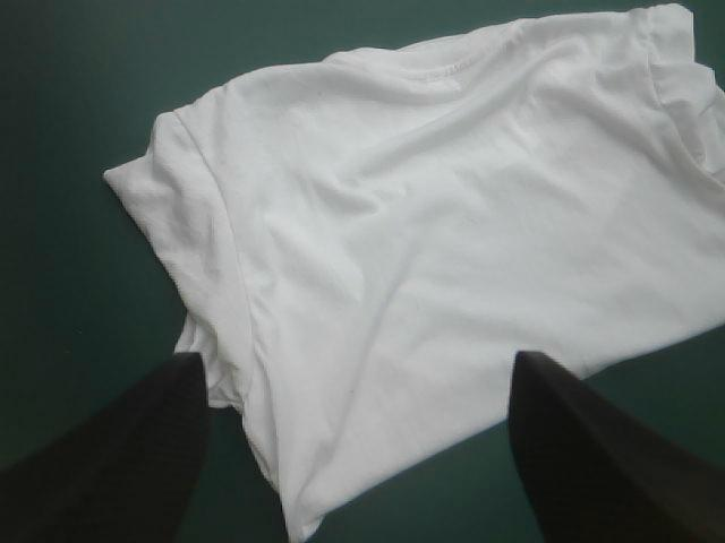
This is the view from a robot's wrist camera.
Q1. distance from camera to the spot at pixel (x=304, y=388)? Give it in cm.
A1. About 35.8cm from the camera.

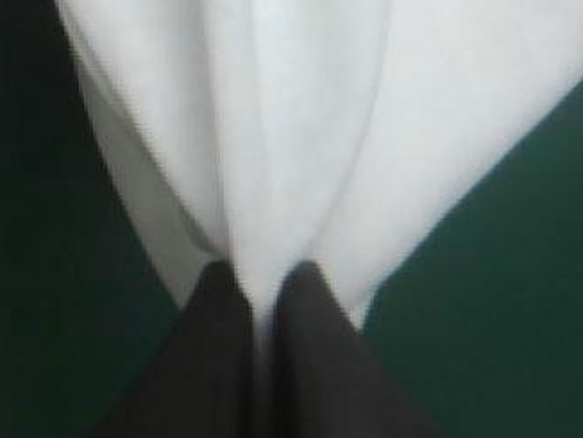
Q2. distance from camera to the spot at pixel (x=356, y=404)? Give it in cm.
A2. About 8.5cm from the camera.

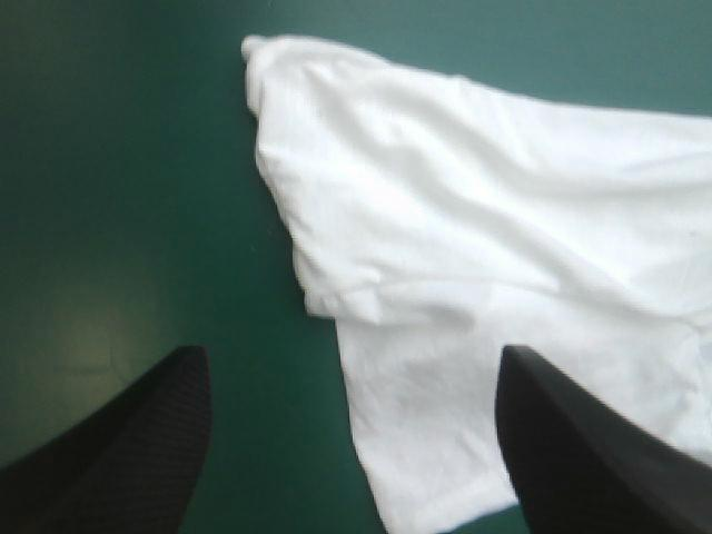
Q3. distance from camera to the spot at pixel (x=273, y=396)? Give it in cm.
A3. About 29.9cm from the camera.

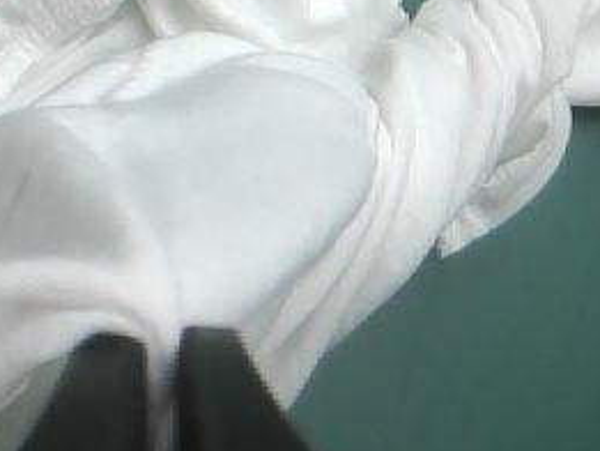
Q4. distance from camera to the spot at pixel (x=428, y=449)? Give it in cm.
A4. About 37.5cm from the camera.

